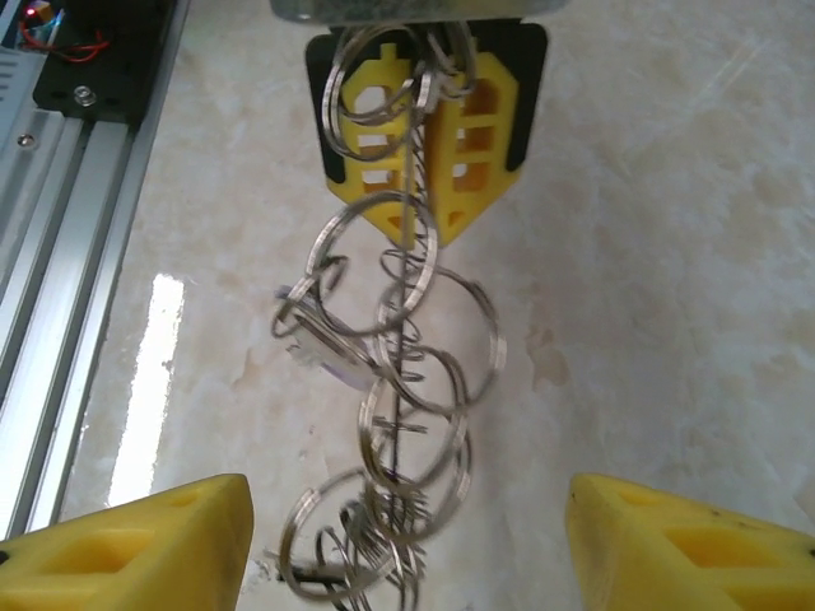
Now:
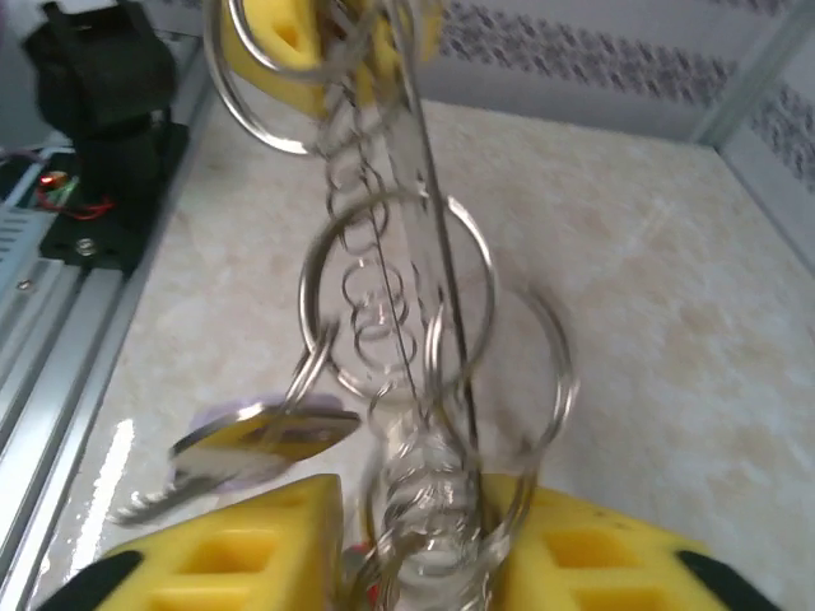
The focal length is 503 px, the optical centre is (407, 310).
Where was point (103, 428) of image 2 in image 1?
[125, 294]
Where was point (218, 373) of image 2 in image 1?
[237, 239]
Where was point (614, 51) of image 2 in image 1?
out of view
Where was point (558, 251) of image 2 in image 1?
[618, 103]
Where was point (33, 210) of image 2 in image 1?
[21, 50]
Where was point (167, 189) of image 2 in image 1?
[169, 24]
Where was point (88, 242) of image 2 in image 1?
[85, 90]
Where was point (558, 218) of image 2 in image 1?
[623, 61]
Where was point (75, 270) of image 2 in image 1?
[77, 123]
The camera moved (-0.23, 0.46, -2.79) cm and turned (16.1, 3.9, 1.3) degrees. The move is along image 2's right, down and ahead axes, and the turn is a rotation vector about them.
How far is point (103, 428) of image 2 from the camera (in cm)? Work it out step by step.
In image 1: (125, 294)
Lens distortion: small
With the camera's turn undone = (125, 294) rotated by (-16.1, -3.9, -1.3) degrees = (69, 448)
Shift in x = 69 − 103 = -34 px
Pixels from centre = 69 − 407 = -338 px
Depth = (focal length × move right − pixels from centre × move ahead) / shift = (503 × (-0.23) − (-338) × (-2.79)) / (-34) = (-115.69 − 943.02) / (-34) = -1058.71 / (-34) = 31.1 cm
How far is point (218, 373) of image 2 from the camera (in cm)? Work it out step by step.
In image 1: (237, 239)
Lens distortion: small
With the camera's turn undone = (237, 239) rotated by (-16.1, -3.9, -1.3) degrees = (198, 386)
Shift in x = 198 − 218 = -20 px
Pixels from centre = 198 − 407 = -209 px
Depth = (focal length × move right − pixels from centre × move ahead) / shift = (503 × (-0.23) − (-209) × (-2.79)) / (-20) = (-115.69 − 583.11) / (-20) = -698.8 / (-20) = 34.9 cm
